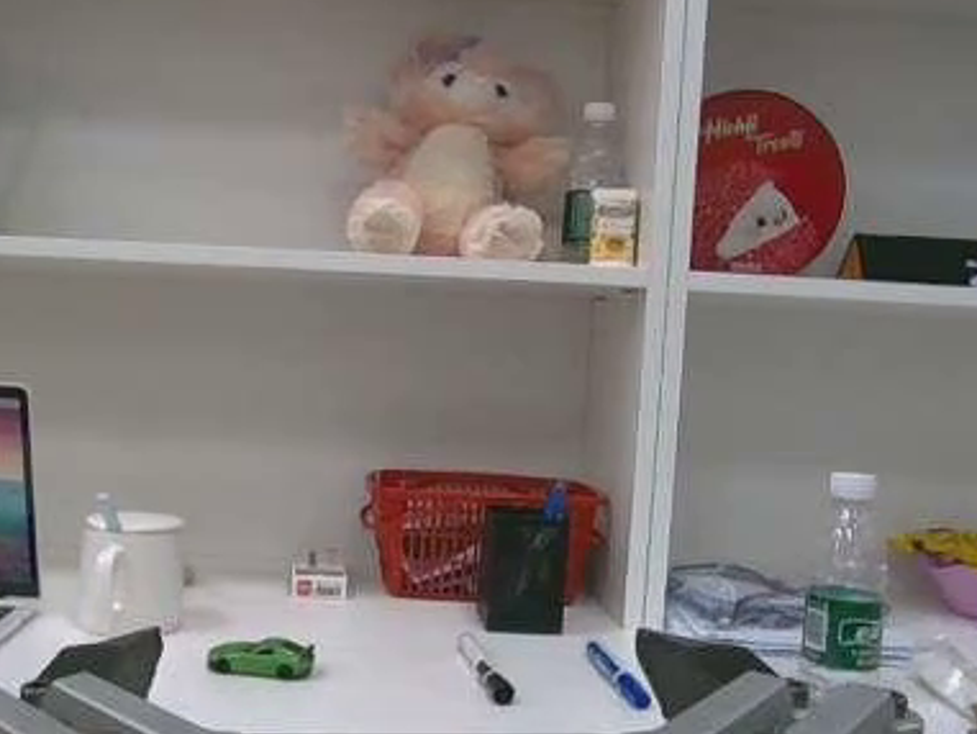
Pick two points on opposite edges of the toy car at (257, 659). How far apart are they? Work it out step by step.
Actual size ≈ 8.2 cm
Opposite edges: (208, 659), (314, 659)
Apparent size = 314 - 208 = 106 px
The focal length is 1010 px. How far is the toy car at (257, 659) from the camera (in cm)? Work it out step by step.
Distance = focal length * actual size / apparent size = 1010 * 8.2 / 106 = 78.1 cm
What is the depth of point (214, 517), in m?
1.200
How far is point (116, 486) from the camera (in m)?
1.195
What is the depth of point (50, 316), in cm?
118.5
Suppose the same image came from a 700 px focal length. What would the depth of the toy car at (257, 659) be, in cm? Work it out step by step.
Distance = focal length * actual size / apparent size = 700 * 8.2 / 106 = 54.2 cm
